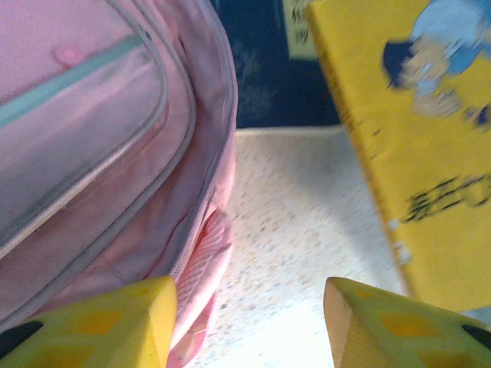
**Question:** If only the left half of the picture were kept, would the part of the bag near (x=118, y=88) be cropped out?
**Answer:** No.

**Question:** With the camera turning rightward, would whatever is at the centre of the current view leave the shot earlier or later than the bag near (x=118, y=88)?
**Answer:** Later.

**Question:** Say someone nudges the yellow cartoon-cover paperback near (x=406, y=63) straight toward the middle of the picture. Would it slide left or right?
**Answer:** Left.

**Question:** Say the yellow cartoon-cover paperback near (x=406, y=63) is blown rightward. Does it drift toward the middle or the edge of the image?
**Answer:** The edge.

